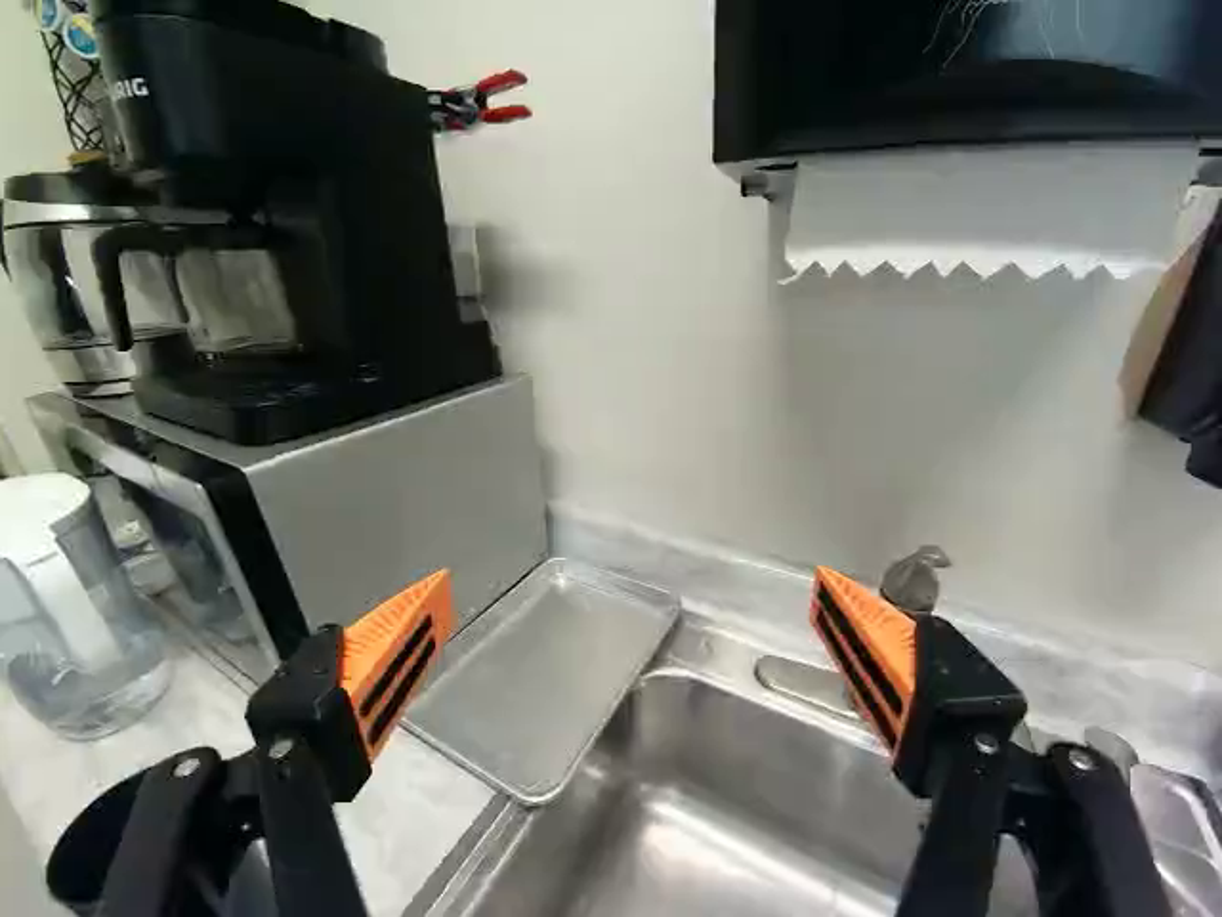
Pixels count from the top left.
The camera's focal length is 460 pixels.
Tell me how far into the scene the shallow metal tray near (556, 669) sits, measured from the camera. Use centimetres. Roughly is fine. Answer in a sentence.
The camera sees the shallow metal tray near (556, 669) at a depth of 57 centimetres.
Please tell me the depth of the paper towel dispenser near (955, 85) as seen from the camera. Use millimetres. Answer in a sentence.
The distance between the lens and the paper towel dispenser near (955, 85) is 218 millimetres.
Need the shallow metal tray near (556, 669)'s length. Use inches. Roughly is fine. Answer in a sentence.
Tip to tip, the shallow metal tray near (556, 669) measures about 13 inches.
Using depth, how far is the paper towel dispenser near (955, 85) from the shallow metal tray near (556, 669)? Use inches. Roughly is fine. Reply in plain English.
Straight-line distance, the paper towel dispenser near (955, 85) to the shallow metal tray near (556, 669): 24 inches.
